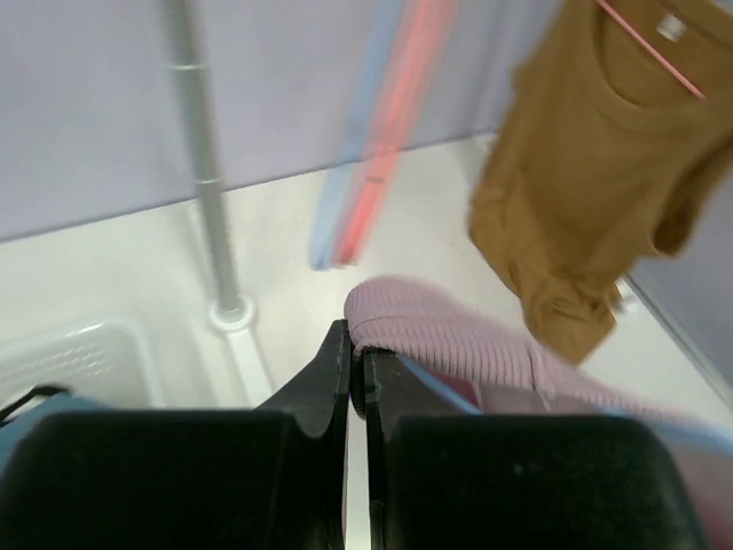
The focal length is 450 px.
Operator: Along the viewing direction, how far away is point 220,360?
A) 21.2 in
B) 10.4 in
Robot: A
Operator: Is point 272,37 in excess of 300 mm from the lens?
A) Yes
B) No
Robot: A
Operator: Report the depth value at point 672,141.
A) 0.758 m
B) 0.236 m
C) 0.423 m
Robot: C
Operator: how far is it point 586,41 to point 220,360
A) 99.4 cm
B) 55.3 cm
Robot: B
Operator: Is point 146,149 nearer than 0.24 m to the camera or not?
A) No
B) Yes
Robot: A
